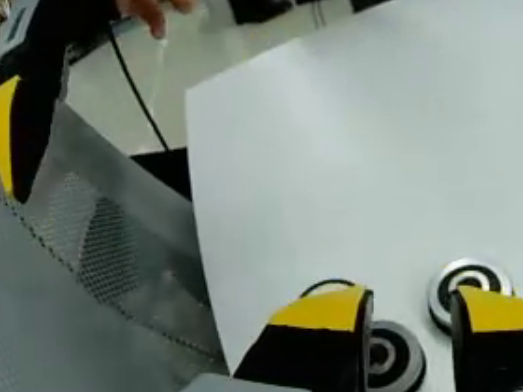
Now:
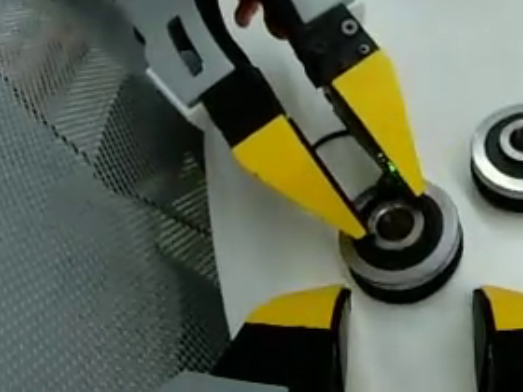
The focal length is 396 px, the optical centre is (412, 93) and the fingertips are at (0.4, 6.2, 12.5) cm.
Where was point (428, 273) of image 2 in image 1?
[400, 388]
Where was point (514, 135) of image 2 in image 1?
[460, 283]
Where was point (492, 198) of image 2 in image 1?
[446, 330]
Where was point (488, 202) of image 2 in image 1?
[444, 333]
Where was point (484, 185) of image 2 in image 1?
[440, 323]
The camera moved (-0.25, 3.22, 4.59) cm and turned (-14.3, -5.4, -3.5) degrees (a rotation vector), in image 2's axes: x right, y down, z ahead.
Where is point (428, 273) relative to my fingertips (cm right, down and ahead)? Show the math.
Same point in image 1: (400, 388)
Lens distortion: too large to triangulate
Depth by eye ≈ 11.6 cm
Right of the camera ≈ 0.5 cm
Down from the camera ≈ 5.7 cm
Offset = (right, down, depth) - fingertips = (0.5, 5.7, 11.6) - (0.4, 6.2, 12.5) = (0.1, -0.5, -0.9) cm
Between the fingers? yes
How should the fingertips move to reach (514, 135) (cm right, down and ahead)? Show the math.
Same point in image 1: (460, 283)
Lens distortion: too large to triangulate
Depth by eye ≈ 14.4 cm
Right of the camera = (x - centre x) · depth / focal length = (514 - 412) · 14.4 / 396 = 3.7 cm
Down from the camera = (y - centre y) · depth / focal length = (135 - 93) · 14.4 / 396 = 1.5 cm
Offset = (right, down, depth) - fingertips = (3.7, 1.5, 14.4) - (0.4, 6.2, 12.5) = (3.3, -4.7, 1.9) cm
Between the fingers? no
